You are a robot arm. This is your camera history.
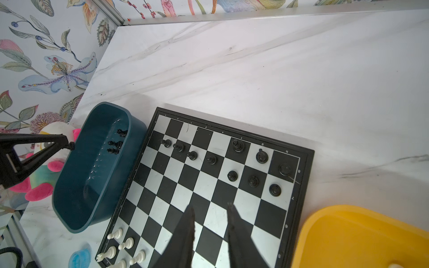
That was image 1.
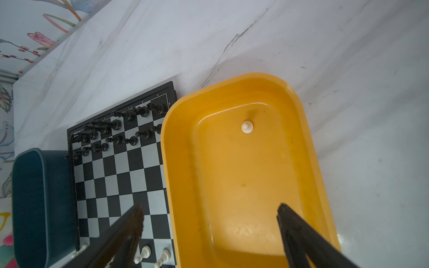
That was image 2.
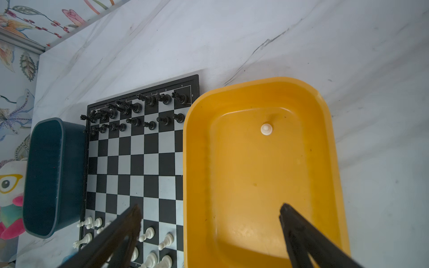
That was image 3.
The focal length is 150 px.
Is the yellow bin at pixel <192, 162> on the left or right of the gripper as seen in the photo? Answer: left
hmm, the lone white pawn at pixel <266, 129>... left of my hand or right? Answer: right
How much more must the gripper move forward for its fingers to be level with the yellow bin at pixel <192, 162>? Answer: roughly 10.4 cm
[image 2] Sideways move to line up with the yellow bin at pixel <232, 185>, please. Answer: right by 3.5 cm
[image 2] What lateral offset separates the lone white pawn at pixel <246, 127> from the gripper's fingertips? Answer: right by 5.3 cm
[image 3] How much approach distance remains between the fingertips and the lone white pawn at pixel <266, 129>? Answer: roughly 12.5 cm
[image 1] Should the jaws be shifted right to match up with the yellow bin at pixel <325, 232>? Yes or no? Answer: yes
